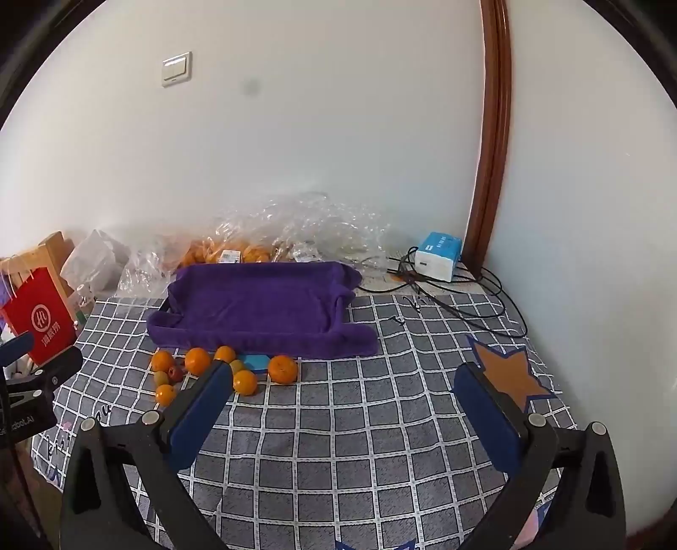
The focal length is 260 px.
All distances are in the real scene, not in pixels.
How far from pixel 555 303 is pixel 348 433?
0.45 m

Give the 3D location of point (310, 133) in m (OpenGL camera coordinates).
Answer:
(-0.079, 0.361, -0.527)

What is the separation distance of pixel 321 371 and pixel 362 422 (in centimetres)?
9.9

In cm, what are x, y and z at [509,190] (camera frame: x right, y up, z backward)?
(41.2, 24.2, -52.1)

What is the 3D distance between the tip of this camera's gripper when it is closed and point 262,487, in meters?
0.21

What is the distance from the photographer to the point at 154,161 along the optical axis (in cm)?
50.5

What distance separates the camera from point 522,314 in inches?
19.68

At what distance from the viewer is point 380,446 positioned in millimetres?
257

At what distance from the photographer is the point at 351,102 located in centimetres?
49.1

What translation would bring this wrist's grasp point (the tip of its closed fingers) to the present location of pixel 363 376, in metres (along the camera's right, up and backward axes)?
(0.026, -0.086, -0.217)

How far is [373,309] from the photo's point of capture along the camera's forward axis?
46.3 cm

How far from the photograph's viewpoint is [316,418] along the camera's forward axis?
0.29 m

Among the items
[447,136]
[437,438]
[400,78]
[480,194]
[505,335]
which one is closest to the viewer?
[437,438]

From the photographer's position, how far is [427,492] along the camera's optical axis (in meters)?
0.21

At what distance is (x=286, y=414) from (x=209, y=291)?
317 millimetres

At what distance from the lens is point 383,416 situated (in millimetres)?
293

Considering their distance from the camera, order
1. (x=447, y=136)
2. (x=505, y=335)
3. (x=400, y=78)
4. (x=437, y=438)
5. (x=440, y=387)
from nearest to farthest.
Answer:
(x=437, y=438) → (x=440, y=387) → (x=505, y=335) → (x=400, y=78) → (x=447, y=136)

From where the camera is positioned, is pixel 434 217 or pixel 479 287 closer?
pixel 479 287

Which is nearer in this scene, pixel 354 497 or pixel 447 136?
pixel 354 497

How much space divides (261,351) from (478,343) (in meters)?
0.35

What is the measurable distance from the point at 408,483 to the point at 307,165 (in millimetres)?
635

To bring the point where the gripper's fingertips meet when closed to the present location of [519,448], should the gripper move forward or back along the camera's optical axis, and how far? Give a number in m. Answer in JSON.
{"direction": "back", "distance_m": 0.074}

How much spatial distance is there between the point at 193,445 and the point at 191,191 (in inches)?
26.89

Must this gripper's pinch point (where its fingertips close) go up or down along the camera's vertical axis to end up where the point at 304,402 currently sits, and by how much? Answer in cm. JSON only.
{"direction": "down", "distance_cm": 11.1}

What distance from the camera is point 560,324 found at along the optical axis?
1.212ft

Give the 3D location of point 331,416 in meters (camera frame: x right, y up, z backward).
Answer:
(-0.016, -0.159, -0.296)

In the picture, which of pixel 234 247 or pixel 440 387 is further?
pixel 234 247
